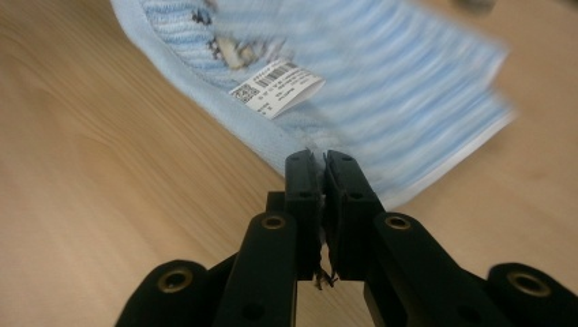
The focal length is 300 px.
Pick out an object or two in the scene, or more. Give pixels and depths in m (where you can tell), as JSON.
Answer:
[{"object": "white barcode label", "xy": [276, 87]}, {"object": "towel", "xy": [381, 87], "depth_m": 0.256}]

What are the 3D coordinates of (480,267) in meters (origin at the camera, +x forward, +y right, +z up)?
(0.196, 0.128, -0.070)

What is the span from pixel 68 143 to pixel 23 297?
0.103 m

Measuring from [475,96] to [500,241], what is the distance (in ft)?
0.403

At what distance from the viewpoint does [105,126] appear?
0.224 meters

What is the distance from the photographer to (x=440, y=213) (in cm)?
21.3

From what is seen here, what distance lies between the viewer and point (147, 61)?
0.257 meters

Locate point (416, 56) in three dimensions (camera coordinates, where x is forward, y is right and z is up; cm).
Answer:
(27.6, 12.0, 10.0)

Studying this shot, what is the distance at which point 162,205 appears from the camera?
199mm

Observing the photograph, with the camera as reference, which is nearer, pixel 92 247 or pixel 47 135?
pixel 92 247

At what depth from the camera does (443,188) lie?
222mm

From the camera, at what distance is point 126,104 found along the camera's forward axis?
235mm

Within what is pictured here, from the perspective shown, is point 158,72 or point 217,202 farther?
point 158,72

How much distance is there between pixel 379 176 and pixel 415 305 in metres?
0.168

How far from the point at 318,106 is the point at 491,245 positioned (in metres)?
0.159

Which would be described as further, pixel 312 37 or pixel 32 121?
pixel 312 37

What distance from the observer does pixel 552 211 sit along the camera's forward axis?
0.722 feet

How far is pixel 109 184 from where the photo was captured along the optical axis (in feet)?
0.667
